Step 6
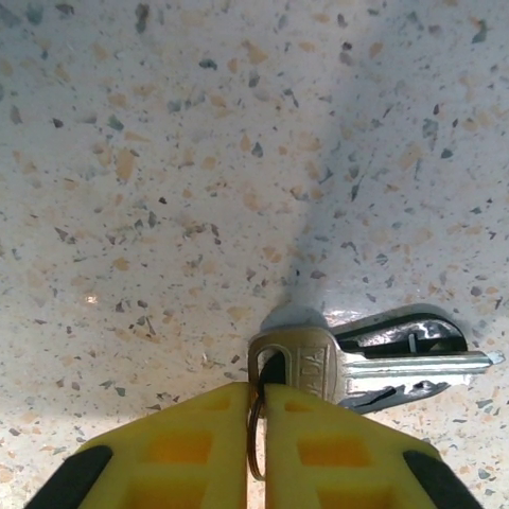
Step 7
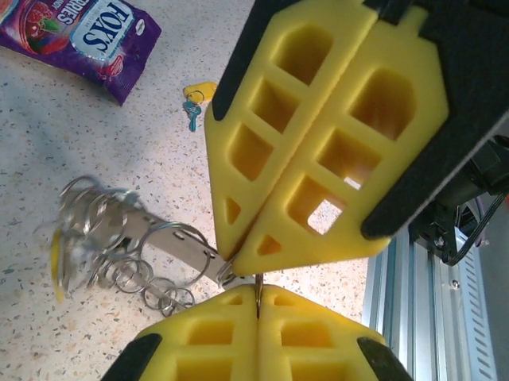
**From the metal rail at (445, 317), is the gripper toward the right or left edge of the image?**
Left.

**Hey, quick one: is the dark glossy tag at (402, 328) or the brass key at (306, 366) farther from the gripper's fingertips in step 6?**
The dark glossy tag.

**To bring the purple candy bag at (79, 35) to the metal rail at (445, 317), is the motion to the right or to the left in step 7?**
Right.

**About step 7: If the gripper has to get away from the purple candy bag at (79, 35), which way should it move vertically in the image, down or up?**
Down.

